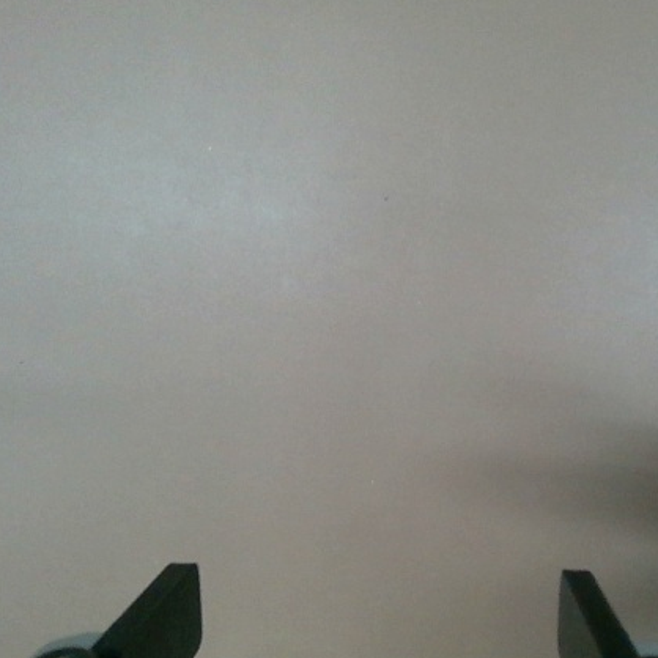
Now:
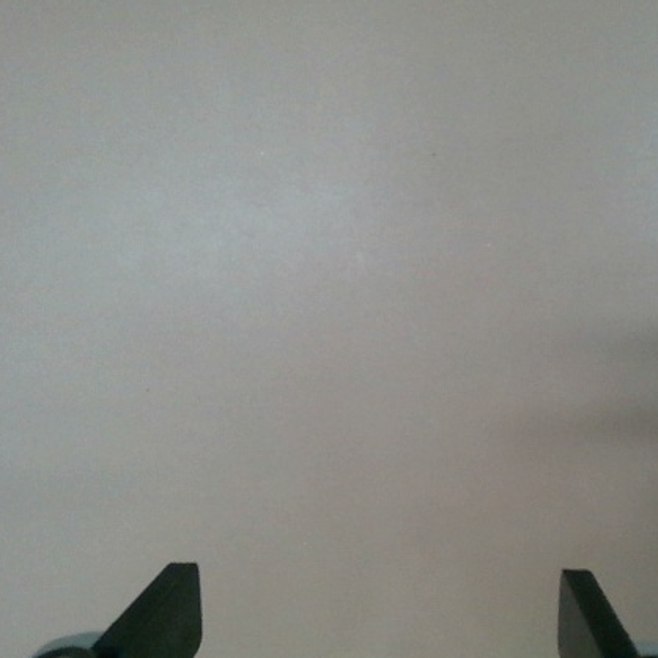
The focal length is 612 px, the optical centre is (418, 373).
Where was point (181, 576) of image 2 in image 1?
on the gripper
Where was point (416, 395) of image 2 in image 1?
[310, 435]
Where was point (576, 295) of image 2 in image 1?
[494, 373]
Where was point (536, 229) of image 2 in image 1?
[469, 299]
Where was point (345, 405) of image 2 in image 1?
[234, 428]
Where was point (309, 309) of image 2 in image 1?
[219, 321]
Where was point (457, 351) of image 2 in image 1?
[362, 401]
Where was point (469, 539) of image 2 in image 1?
[331, 593]
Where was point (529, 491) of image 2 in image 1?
[402, 557]
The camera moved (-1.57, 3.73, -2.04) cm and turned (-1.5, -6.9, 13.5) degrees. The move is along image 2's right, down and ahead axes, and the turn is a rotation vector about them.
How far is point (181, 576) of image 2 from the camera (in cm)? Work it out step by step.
Same point in image 1: it moves with the camera, so can't triangulate
Depth by eye ≈ 14.4 cm
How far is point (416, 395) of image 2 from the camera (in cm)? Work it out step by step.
Same point in image 1: (310, 435)
Lens distortion: small
Without the rotation = (310, 435) rotated by (1.5, 6.9, -13.5) degrees = (400, 433)
Shift in y = 433 - 395 = 38 px
Pixels from centre = 433 - 373 = 60 px
Depth = (focal length × move down - pixels from centre × move ahead) / shift = (612 × 3.73 - 60 × (-2.04)) / 38 = (2282.76 - (-122.4)) / 38 = 2405.16 / 38 = 63.3 cm
